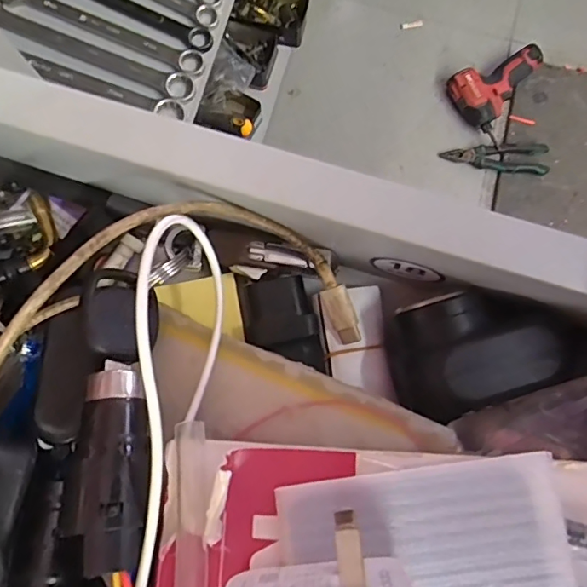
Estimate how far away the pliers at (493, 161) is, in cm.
94.5
